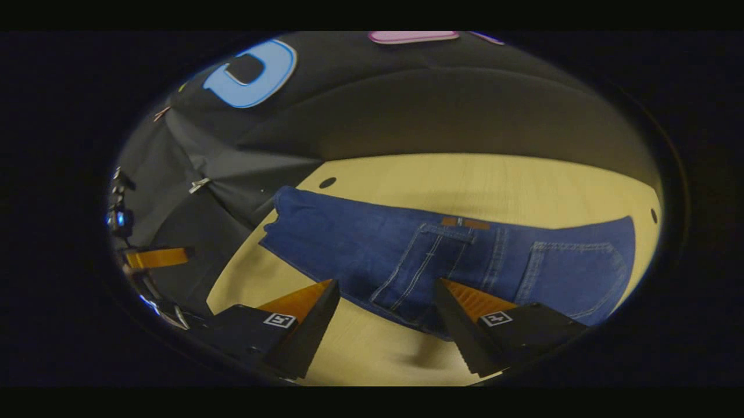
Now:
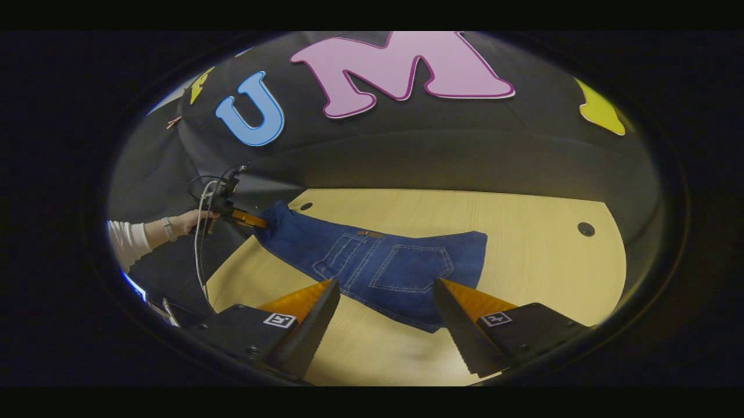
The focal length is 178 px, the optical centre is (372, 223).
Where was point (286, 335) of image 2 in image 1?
on the gripper
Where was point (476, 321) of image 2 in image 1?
on the gripper
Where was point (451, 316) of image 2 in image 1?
on the gripper
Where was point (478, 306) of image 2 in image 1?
on the gripper
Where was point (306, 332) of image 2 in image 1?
on the gripper
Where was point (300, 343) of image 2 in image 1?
on the gripper
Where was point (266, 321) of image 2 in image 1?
on the gripper
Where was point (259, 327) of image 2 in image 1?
on the gripper
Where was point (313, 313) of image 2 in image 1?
on the gripper
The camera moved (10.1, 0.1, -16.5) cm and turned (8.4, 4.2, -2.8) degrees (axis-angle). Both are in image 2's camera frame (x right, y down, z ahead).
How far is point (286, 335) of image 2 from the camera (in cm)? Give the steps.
In image 1: it moves with the camera, so can't triangulate
Depth by eye: about 5.7 cm
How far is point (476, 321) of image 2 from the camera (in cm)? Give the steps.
In image 1: it moves with the camera, so can't triangulate
Depth by eye: about 6.7 cm
